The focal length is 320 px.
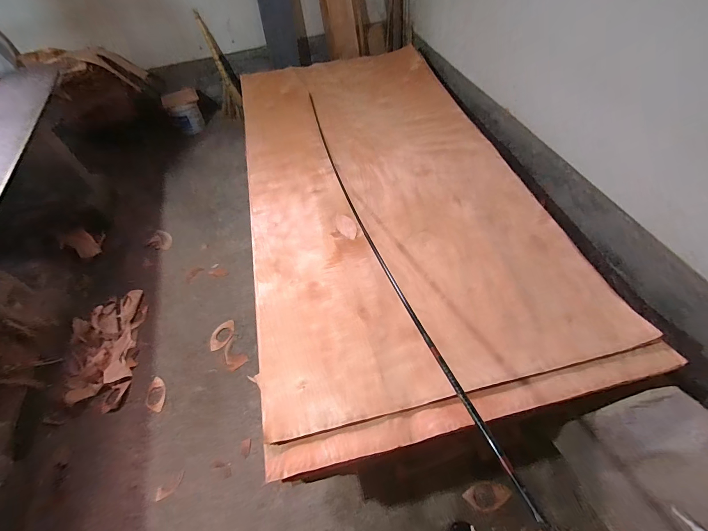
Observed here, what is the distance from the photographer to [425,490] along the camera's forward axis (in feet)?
3.866

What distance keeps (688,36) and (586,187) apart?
2.048 feet

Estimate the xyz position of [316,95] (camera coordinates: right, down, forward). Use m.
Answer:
(-0.266, -1.211, 2.265)

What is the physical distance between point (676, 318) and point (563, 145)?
910 mm

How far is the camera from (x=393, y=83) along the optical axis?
2281 mm

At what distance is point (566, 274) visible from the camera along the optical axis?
1.245m

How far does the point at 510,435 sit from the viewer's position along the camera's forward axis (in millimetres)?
1230

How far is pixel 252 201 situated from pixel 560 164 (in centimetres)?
159.0

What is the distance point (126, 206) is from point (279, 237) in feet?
5.107

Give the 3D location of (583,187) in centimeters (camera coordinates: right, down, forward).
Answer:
(110.1, -37.6, 152.9)

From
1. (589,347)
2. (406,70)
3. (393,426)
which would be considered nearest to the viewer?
(393,426)

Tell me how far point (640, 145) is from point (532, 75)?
880mm

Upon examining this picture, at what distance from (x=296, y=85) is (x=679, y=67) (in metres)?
2.009

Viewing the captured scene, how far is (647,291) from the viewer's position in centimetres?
131.8

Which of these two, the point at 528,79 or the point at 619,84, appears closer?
the point at 619,84

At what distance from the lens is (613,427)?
916mm

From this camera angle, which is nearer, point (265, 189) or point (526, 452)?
point (526, 452)

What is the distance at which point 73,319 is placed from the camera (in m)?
1.616

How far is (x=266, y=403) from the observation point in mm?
1006

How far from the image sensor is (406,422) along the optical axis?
3.100 feet

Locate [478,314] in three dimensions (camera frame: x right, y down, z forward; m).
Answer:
(0.440, 0.172, 1.126)

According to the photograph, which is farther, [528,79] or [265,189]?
[528,79]

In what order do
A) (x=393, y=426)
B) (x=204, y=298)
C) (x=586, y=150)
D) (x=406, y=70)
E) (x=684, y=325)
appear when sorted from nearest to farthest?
(x=393, y=426) → (x=684, y=325) → (x=586, y=150) → (x=204, y=298) → (x=406, y=70)
